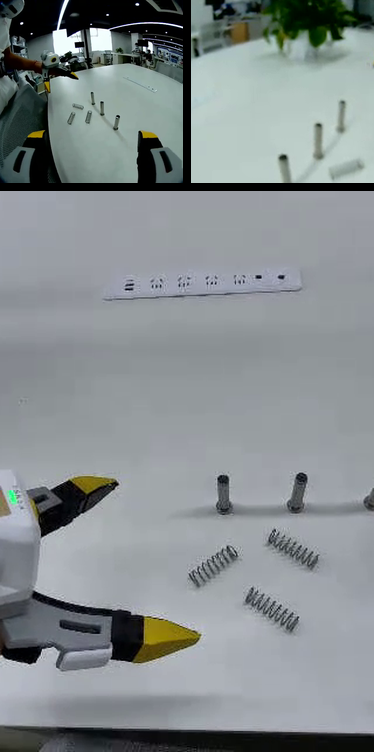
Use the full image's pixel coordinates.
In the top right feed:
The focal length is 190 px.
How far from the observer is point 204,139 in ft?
1.135

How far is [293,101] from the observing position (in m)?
0.455

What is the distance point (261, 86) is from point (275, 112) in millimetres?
156

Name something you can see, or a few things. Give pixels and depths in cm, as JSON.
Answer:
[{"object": "pins", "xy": [319, 140], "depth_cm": 26.2}, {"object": "potted plant", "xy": [310, 20], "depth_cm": 67.6}]

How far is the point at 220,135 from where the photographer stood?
35.4cm

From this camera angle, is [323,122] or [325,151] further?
[323,122]

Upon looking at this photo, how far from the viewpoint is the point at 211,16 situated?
194.92 inches

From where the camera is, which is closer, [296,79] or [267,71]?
[296,79]

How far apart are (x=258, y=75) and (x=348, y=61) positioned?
0.356m

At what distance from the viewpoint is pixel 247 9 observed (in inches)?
212.92

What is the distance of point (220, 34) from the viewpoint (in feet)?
9.957

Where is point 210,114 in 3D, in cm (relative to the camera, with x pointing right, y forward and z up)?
(-16.9, 43.0, -4.9)

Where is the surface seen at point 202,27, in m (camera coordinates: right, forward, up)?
(-1.331, 2.855, 1.030)

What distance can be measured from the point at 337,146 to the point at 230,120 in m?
0.228

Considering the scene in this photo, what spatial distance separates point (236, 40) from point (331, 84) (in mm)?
3939

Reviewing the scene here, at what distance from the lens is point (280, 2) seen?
2.468ft

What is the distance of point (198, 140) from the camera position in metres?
0.344
